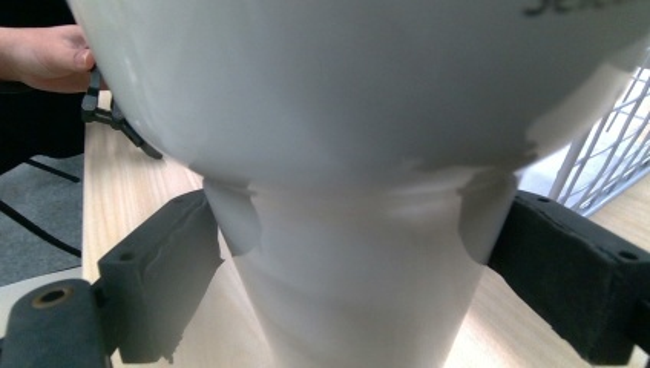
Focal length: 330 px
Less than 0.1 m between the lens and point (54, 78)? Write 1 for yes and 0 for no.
0

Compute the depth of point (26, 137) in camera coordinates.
about 1.233 m

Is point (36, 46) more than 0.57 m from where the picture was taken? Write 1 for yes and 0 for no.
0

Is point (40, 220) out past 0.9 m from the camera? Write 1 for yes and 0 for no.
1

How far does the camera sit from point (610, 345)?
about 0.065 m

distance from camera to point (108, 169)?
about 0.307 m

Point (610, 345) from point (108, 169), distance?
about 0.356 m

